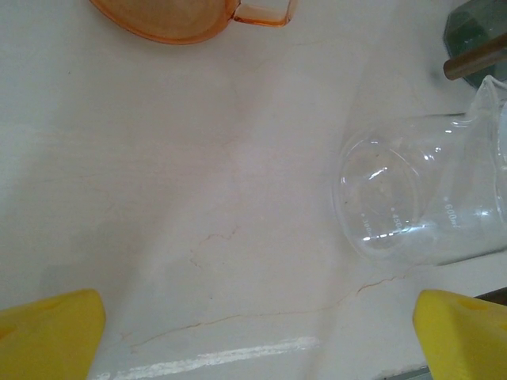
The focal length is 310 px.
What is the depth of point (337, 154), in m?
0.237
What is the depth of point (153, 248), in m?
0.175
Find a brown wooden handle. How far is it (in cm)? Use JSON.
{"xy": [488, 55], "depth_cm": 24.8}
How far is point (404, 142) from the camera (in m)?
0.270
